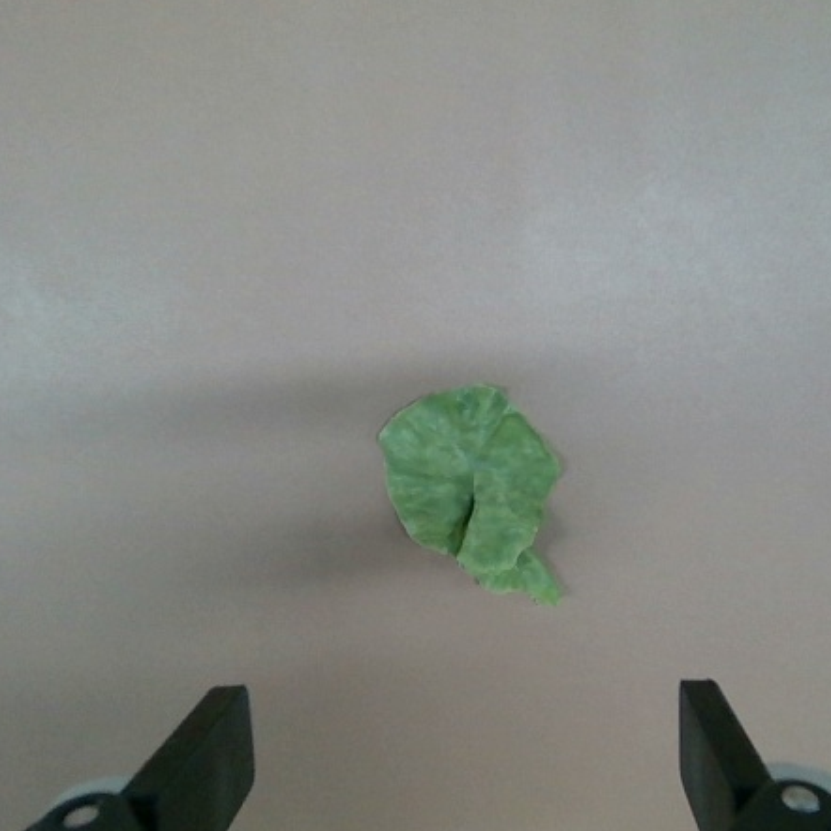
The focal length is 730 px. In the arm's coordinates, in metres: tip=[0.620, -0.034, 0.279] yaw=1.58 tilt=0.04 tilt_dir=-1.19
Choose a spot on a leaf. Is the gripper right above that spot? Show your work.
Leaf: at (470, 470)
Spot straight below the gripper: (513, 464)
Offset right in the picture ≈ -0.026 m
Offset up in the picture ≈ -0.004 m
Picture right, in the arm's axes = (cos(yaw), sin(yaw)) = (cos(1.58), sin(1.58)) = (-0.009, 1.000)
Picture up, in the arm's axes = (-sin(yaw), cos(yaw)) = (-1.000, -0.009)
Move = offset right * picture right + offset up * picture up = -0.026 * (-0.009, 1.000) + (-0.004) * (-1.000, -0.009) = (0.004, -0.026) m
New position = tip + move = (0.620, -0.034) + (0.004, -0.026) = (0.624, -0.060) m
Distance to move = sqrt(0.004^2 + (-0.026)^2) = 0.026 m
Lined up (within 0.02 m)? 0.026 >= 0.02, so no
